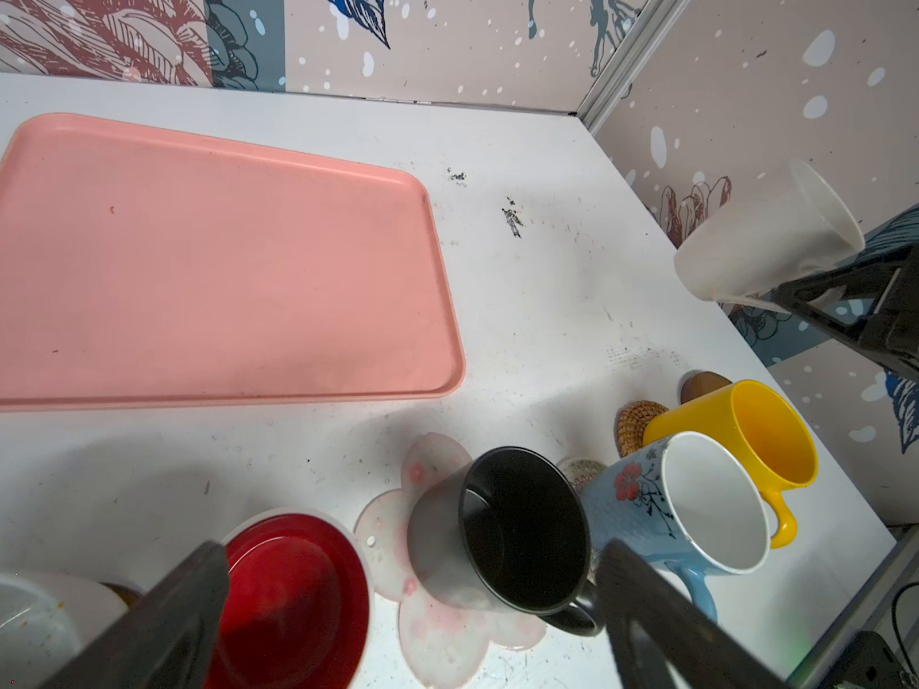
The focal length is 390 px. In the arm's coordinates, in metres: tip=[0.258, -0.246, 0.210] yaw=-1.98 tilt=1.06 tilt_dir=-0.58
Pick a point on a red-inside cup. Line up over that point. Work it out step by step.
Red-inside cup: pixel (294, 620)
Spot straight below the gripper: (315, 587)
Gap right in the picture ≈ -0.009 m
Gap up in the picture ≈ -0.016 m
Picture right, in the arm's axes = (cos(yaw), sin(yaw)) = (cos(-1.98), sin(-1.98)) = (-0.398, -0.917)
Picture up, in the arm's axes = (-sin(yaw), cos(yaw)) = (0.917, -0.398)
Move = gap right * picture right + gap up * picture up = -0.009 * (-0.398, -0.917) + (-0.016) * (0.917, -0.398) = (-0.011, 0.015) m
New position = tip + move = (0.258, -0.246) + (-0.011, 0.015) = (0.247, -0.231) m
Distance to move = sqrt((-0.011)^2 + 0.015^2) = 0.019 m
Already lined up (within 0.02 m)? 0.019 < 0.02, so yes
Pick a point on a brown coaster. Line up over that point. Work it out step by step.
Brown coaster: pixel (639, 412)
Spot straight below the gripper: (315, 587)
Gap right in the picture ≈ 0.320 m
Gap up in the picture ≈ 0.150 m
Picture right, in the arm's axes = (cos(yaw), sin(yaw)) = (cos(-1.98), sin(-1.98)) = (-0.398, -0.917)
Picture up, in the arm's axes = (-sin(yaw), cos(yaw)) = (0.917, -0.398)
Move = gap right * picture right + gap up * picture up = 0.320 * (-0.398, -0.917) + 0.150 * (0.917, -0.398) = (0.010, -0.353) m
New position = tip + move = (0.258, -0.246) + (0.010, -0.353) = (0.268, -0.599) m
Distance to move = sqrt(0.010^2 + (-0.353)^2) = 0.353 m
Already lined up (within 0.02 m)? 0.353 >= 0.02, so no
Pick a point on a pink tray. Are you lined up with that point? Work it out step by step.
Pink tray: pixel (172, 268)
Spot straight below the gripper: (315, 587)
Gap right in the picture ≈ -0.145 m
Gap up in the picture ≈ 0.215 m
Picture right, in the arm's axes = (cos(yaw), sin(yaw)) = (cos(-1.98), sin(-1.98)) = (-0.398, -0.917)
Picture up, in the arm's axes = (-sin(yaw), cos(yaw)) = (0.917, -0.398)
Move = gap right * picture right + gap up * picture up = -0.145 * (-0.398, -0.917) + 0.215 * (0.917, -0.398) = (0.255, 0.047) m
New position = tip + move = (0.258, -0.246) + (0.255, 0.047) = (0.513, -0.199) m
Distance to move = sqrt(0.255^2 + 0.047^2) = 0.259 m
Lined up (within 0.02 m)? 0.259 >= 0.02, so no
